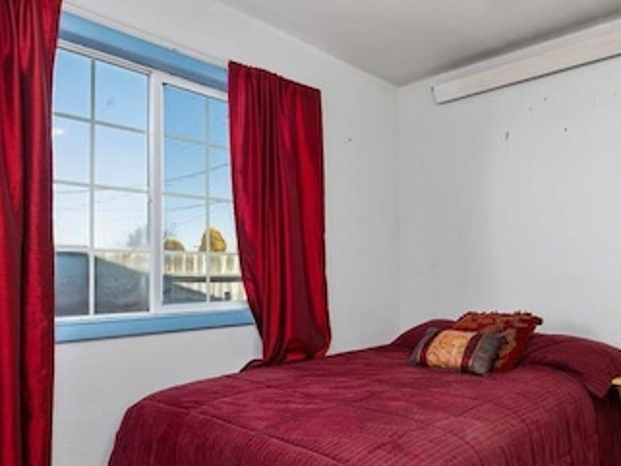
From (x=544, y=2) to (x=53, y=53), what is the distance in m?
2.21

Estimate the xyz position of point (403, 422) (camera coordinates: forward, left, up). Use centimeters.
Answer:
(155, -30, -60)

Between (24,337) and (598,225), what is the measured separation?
269 centimetres

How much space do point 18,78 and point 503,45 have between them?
97.6 inches

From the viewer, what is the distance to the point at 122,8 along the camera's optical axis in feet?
7.57

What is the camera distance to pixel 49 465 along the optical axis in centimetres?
177

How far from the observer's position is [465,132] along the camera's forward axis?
129 inches

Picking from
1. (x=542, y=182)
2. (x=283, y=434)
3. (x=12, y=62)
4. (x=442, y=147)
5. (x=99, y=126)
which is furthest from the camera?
(x=442, y=147)

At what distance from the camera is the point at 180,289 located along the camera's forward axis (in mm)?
2530

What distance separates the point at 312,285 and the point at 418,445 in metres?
1.55

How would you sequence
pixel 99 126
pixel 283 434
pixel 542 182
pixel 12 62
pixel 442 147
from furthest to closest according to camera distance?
1. pixel 442 147
2. pixel 542 182
3. pixel 99 126
4. pixel 12 62
5. pixel 283 434

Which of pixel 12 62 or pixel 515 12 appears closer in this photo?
pixel 12 62

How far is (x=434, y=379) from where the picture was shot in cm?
214

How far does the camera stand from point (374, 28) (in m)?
2.88

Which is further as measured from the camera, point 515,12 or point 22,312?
point 515,12

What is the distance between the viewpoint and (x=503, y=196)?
306 centimetres

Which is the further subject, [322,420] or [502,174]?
[502,174]

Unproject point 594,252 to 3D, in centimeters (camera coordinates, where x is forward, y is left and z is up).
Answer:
(266, -153, -11)

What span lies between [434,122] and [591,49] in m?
1.03

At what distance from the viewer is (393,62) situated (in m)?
3.33

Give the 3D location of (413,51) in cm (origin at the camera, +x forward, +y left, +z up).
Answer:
(316, -63, 107)

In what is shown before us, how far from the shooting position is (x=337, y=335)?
3130mm

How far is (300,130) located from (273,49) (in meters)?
0.45
